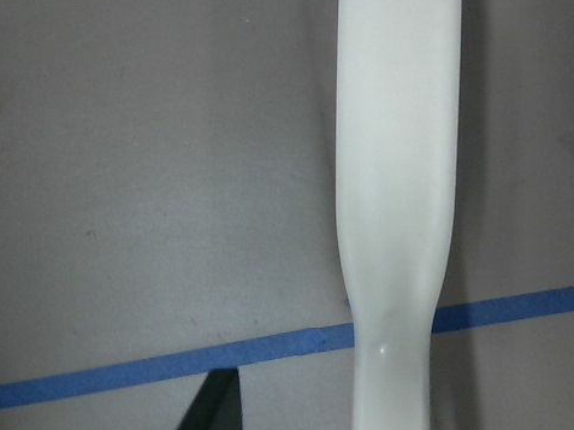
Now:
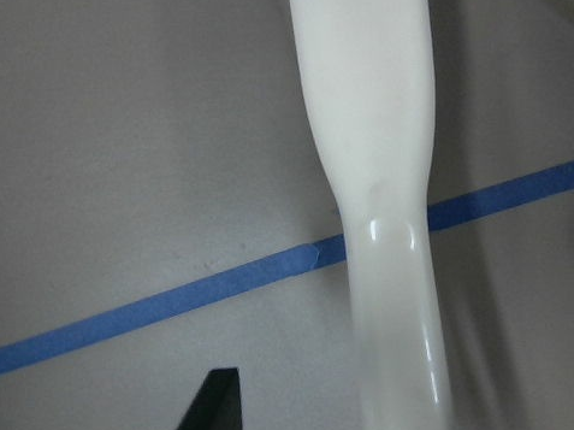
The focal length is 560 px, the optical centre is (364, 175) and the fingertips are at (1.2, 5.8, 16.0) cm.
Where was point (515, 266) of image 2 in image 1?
[501, 376]
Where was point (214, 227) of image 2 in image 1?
[232, 300]
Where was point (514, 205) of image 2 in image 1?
[507, 320]
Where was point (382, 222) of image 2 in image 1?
[391, 346]
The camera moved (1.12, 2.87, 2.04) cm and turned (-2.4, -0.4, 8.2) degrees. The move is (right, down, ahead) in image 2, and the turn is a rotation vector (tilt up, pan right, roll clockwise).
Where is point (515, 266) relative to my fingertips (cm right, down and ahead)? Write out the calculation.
Same point in image 1: (501, 376)
Lens distortion: small
Corrected for the turn = (501, 376) rotated by (2.4, 0.4, -8.2) degrees = (529, 329)
Disparity in y = 329 - 266 = 63 px
Pixels from centre = 329 - 175 = 154 px
Depth = (focal length × move down - pixels from centre × move ahead) / disparity = (560 × 2.87 - 154 × 2.04) / 63 = (1607.2 - 314.16) / 63 = 1293.04 / 63 = 20.5 cm
Right of the camera = (x - centre x) × depth / focal length = (515 - 364) × 20.5 / 560 = 5.5 cm
Down from the camera = (y - centre y) × depth / focal length = (266 - 175) × 20.5 / 560 = 3.3 cm
From the fingertips = (right, down, depth) - fingertips = (5.5, 3.3, 20.5) - (1.2, 5.8, 16.0) = (4.3, -2.5, 4.5) cm
Between the fingers? no
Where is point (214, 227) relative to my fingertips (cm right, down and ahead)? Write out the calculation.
Same point in image 1: (232, 300)
Lens distortion: small
Corrected for the turn = (232, 300) rotated by (2.4, 0.4, -8.2) degrees = (255, 293)
Disparity in y = 293 - 227 = 66 px
Pixels from centre = 293 - 175 = 118 px
Depth = (focal length × move down - pixels from centre × move ahead) / disparity = (560 × 2.87 - 118 × 2.04) / 66 = (1607.2 - 240.72) / 66 = 1366.48 / 66 = 20.7 cm
Right of the camera = (x - centre x) × depth / focal length = (214 - 364) × 20.7 / 560 = -5.5 cm
Down from the camera = (y - centre y) × depth / focal length = (227 - 175) × 20.7 / 560 = 1.9 cm
From the fingertips = (right, down, depth) - fingertips = (-5.5, 1.9, 20.7) - (1.2, 5.8, 16.0) = (-6.7, -3.9, 4.7) cm
Between the fingers? no
